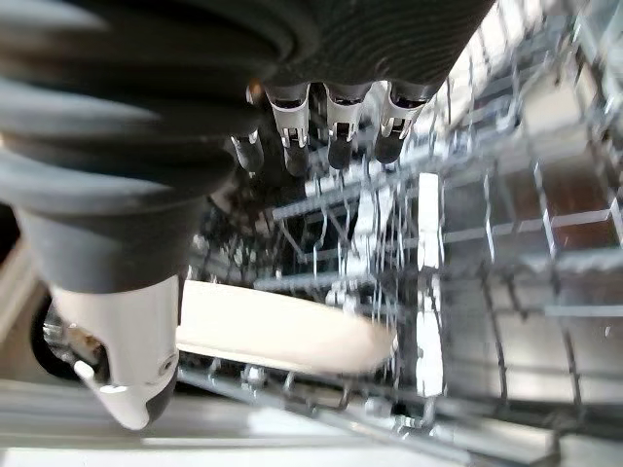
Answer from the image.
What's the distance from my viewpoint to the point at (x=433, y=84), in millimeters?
about 78 millimeters
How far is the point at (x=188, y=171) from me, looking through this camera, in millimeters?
about 60 millimeters
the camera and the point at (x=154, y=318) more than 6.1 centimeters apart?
yes
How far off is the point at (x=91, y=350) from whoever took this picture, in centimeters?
about 9.4 centimeters
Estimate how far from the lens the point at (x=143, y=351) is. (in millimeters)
about 97 millimeters
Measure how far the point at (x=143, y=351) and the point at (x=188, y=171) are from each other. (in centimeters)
about 6.6 centimeters
